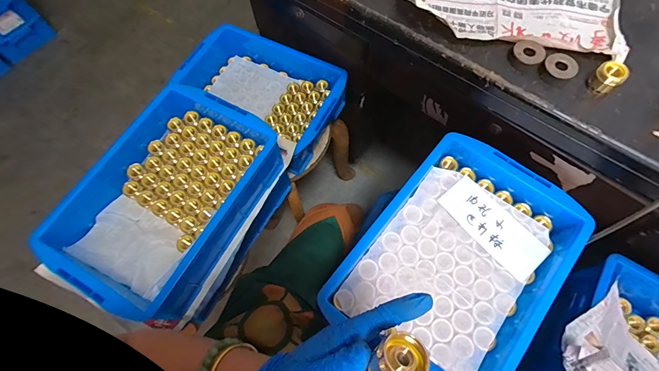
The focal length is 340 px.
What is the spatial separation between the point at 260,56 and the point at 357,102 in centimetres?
26.2

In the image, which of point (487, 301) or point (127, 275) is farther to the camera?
point (127, 275)

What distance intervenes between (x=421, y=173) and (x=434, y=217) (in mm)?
72

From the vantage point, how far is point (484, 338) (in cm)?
45.7

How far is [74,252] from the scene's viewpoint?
54.3 centimetres

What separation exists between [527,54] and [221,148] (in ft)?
1.609

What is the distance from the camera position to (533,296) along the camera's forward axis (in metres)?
0.466

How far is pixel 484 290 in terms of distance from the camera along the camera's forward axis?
48.4cm

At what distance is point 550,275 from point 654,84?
27.8 centimetres

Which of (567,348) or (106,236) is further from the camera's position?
(106,236)

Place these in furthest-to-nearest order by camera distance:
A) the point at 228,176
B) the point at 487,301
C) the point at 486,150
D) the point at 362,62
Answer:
1. the point at 362,62
2. the point at 228,176
3. the point at 486,150
4. the point at 487,301

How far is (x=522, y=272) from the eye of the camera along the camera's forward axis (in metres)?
0.488

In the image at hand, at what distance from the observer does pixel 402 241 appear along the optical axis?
51.4 centimetres

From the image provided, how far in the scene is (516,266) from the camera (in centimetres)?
49.3

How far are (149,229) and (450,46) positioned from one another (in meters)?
0.549

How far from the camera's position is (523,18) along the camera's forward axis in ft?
1.588

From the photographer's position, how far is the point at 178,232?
56.1 centimetres

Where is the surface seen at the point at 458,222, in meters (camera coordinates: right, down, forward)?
(0.201, 0.057, 0.525)

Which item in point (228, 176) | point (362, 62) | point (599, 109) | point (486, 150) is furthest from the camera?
point (362, 62)

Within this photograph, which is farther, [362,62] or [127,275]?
[362,62]

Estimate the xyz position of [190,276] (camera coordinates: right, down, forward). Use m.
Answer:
(-0.233, 0.152, 0.566)

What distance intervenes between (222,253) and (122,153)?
237 millimetres

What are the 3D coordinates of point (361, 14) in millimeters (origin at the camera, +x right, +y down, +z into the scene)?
(47, -257, 508)
